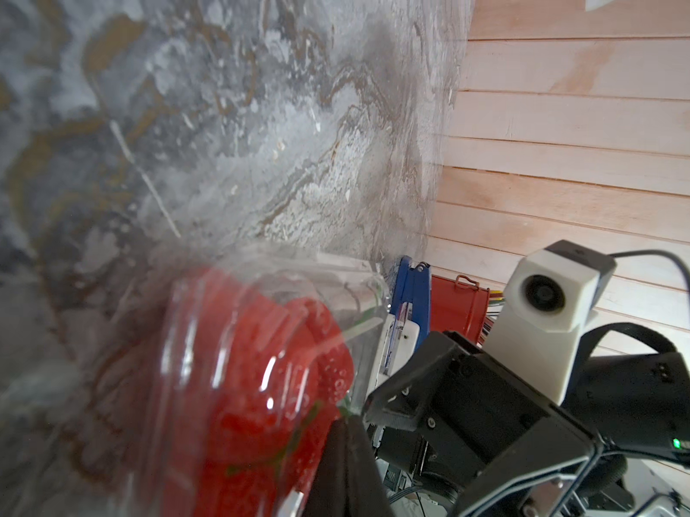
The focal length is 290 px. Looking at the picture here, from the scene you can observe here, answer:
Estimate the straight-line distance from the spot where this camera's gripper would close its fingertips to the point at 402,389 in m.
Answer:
0.092

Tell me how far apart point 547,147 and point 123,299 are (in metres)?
0.597

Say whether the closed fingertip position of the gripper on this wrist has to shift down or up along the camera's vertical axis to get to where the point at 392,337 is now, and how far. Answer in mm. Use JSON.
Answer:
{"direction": "down", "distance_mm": 29}

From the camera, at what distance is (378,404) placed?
0.170 meters

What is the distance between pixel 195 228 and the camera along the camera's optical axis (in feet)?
0.249

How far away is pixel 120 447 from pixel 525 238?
62.1cm

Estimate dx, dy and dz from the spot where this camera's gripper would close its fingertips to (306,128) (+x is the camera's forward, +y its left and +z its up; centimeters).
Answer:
(1.6, 1.5, 9.8)

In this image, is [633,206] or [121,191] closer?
[121,191]

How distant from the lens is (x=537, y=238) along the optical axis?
53.5 centimetres

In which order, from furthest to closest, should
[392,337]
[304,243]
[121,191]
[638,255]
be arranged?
[638,255], [392,337], [304,243], [121,191]

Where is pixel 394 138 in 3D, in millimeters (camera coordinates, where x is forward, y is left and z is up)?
(211, -35, 81)

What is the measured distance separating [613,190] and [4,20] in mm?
645

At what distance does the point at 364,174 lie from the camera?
0.573 feet

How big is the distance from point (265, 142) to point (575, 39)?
0.557m

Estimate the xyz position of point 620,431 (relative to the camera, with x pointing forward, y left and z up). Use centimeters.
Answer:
(18.6, -18.1, -10.6)

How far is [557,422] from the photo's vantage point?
15.1 centimetres

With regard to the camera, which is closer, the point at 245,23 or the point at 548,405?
the point at 245,23

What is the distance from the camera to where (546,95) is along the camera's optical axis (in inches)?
18.11

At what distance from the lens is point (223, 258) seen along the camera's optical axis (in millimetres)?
87

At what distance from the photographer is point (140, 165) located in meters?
0.061

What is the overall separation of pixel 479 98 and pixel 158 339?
0.576m

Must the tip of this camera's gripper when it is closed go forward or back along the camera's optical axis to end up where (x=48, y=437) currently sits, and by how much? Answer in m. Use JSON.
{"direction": "back", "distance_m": 0.039}

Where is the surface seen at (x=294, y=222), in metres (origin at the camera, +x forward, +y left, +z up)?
(0.117, 0.020, 0.013)

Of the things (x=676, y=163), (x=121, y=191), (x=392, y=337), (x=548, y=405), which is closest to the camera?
(x=121, y=191)

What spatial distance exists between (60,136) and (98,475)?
0.069 m

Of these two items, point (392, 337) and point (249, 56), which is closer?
point (249, 56)

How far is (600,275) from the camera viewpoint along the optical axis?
150 millimetres
